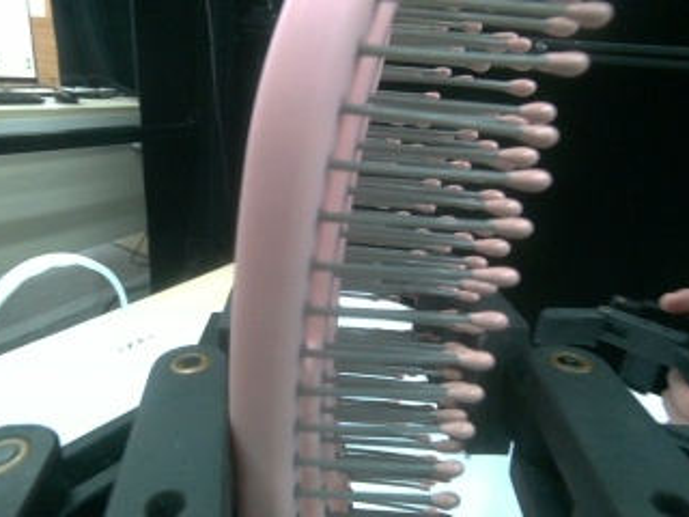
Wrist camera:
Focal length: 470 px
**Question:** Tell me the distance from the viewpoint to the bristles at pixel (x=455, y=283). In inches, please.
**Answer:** 3.0

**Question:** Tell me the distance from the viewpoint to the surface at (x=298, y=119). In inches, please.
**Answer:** 2.1

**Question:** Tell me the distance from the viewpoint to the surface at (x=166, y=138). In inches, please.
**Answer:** 52.7

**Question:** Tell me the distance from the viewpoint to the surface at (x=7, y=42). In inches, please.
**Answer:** 55.9

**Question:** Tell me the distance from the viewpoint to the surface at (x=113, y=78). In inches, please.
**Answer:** 76.4

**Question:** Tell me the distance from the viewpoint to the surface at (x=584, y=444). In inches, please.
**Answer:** 2.3

